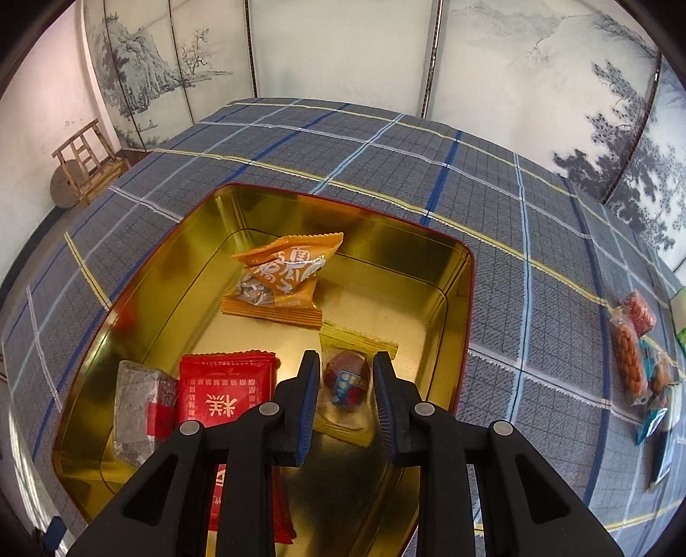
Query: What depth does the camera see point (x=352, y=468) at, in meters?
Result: The camera is 0.117 m from point (x=352, y=468).
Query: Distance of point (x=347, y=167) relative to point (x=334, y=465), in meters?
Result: I'd say 0.271 m.
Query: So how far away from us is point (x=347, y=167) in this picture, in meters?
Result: It's about 0.266 m away.
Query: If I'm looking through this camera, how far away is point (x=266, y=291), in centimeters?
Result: Somewhere near 15.2 cm.
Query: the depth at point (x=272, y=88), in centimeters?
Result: Approximately 57.3 cm.
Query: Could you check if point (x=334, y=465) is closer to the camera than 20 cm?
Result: yes
